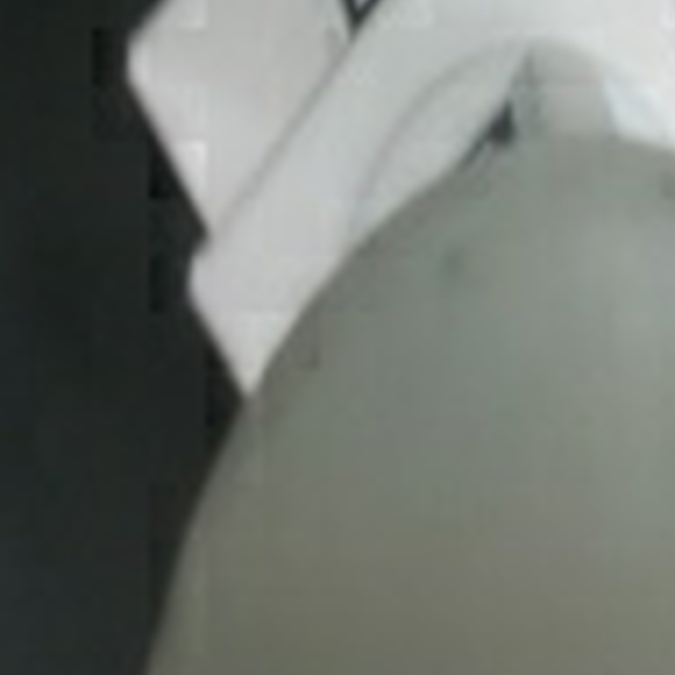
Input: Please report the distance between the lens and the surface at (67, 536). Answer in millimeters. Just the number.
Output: 213
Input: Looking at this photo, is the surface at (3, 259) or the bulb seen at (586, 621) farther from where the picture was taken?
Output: surface at (3, 259)
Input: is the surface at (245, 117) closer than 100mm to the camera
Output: nope
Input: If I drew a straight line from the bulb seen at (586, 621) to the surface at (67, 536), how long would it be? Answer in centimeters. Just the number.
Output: 16.0
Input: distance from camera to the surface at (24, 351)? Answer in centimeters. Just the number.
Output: 20.7
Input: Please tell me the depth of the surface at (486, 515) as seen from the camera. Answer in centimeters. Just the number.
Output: 6.8
